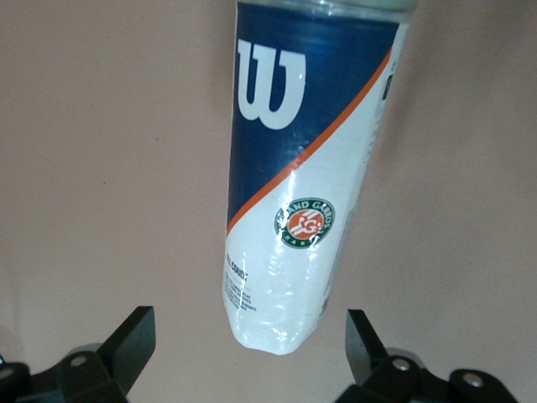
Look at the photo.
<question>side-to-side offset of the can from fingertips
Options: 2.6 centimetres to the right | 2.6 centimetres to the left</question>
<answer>2.6 centimetres to the right</answer>
